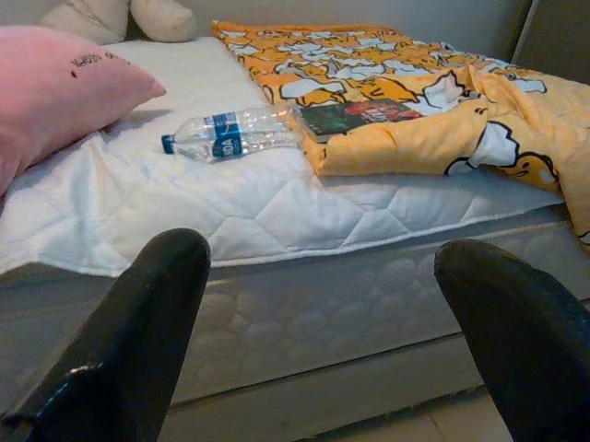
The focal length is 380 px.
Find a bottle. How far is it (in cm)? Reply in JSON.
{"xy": [230, 136], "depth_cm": 53.0}
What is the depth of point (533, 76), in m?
0.91
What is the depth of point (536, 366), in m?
0.07
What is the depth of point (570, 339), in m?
0.06
